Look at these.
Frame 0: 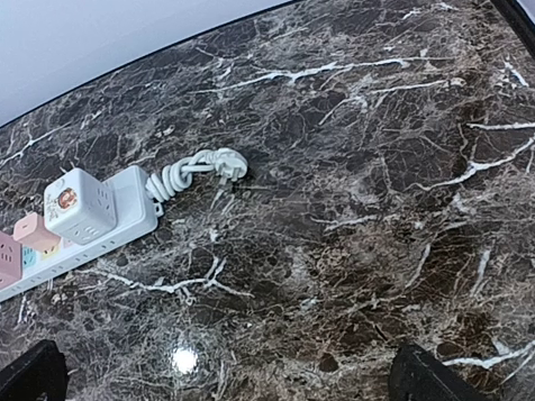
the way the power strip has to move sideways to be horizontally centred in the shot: right.
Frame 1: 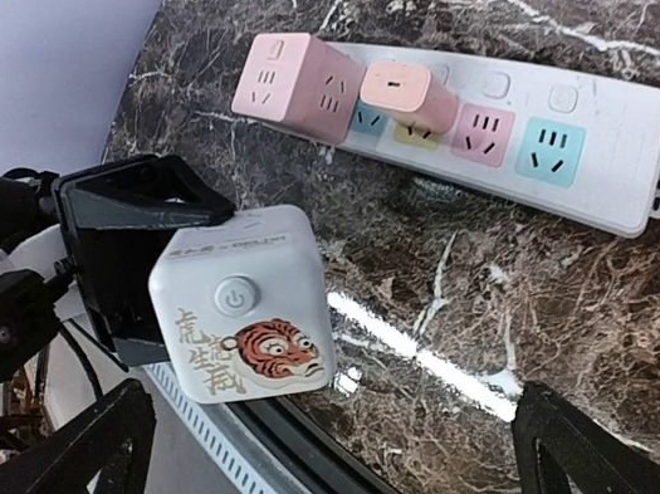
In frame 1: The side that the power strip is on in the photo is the right.
